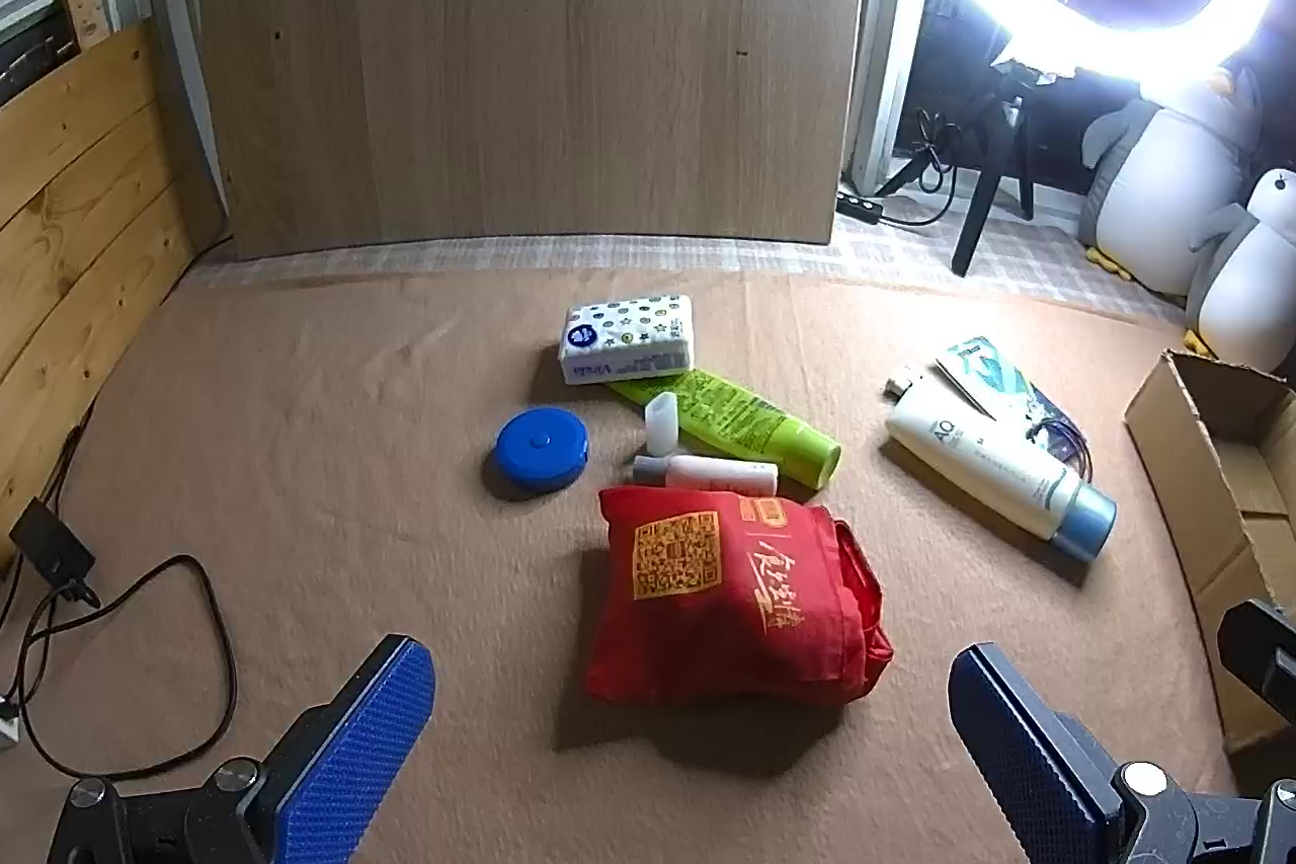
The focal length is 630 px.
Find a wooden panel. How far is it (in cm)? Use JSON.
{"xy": [528, 9], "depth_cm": 36.1}
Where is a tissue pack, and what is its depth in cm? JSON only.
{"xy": [626, 338], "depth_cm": 34.7}
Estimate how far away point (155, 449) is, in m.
0.323
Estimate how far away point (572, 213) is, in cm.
47.2
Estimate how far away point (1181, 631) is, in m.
0.272
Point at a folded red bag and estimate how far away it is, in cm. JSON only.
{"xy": [736, 602], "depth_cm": 23.5}
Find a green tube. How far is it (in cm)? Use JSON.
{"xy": [741, 420], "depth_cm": 34.0}
